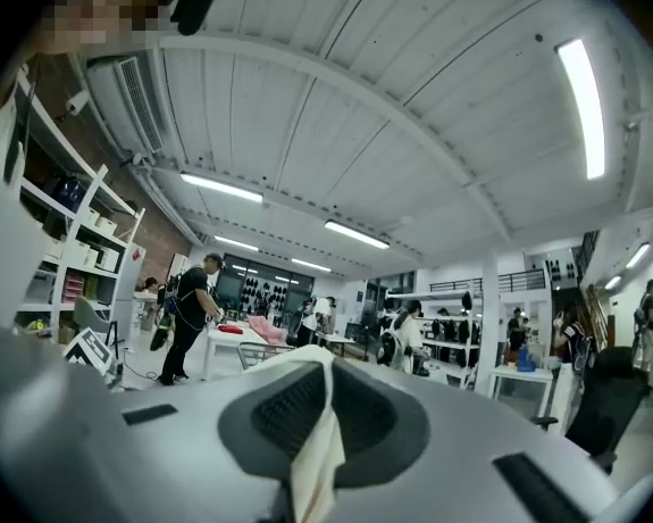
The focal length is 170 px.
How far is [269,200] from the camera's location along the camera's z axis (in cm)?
254.3

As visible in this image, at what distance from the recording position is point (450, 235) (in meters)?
2.73

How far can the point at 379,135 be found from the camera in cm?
144.5

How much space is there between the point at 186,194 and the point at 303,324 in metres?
3.60

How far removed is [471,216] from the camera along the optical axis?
6.852ft

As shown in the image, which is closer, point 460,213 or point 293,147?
point 293,147

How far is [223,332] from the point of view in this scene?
1631 millimetres

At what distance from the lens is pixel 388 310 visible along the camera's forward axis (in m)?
3.72

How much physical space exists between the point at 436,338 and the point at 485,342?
82.1 centimetres

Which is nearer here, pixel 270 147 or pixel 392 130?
pixel 392 130

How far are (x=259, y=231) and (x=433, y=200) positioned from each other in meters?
3.93

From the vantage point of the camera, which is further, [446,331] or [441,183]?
[446,331]

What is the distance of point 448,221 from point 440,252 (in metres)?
1.18

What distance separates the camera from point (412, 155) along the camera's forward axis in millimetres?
1543

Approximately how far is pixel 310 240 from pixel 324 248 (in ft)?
1.77

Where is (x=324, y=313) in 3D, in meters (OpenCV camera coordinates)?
(-0.045, 0.955, 3.058)

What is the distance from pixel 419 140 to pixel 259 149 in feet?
5.82

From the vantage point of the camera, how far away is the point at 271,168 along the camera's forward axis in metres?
2.16

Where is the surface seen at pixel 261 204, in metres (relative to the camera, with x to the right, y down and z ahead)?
(-1.212, -1.083, 3.047)

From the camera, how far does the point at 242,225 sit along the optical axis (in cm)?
411.3

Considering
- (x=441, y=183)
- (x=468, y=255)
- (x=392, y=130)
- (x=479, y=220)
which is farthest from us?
(x=468, y=255)

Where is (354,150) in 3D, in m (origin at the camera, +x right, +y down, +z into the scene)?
(0.299, -1.215, 1.687)

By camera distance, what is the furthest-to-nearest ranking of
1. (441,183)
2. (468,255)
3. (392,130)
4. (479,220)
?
(468,255) > (479,220) > (441,183) > (392,130)
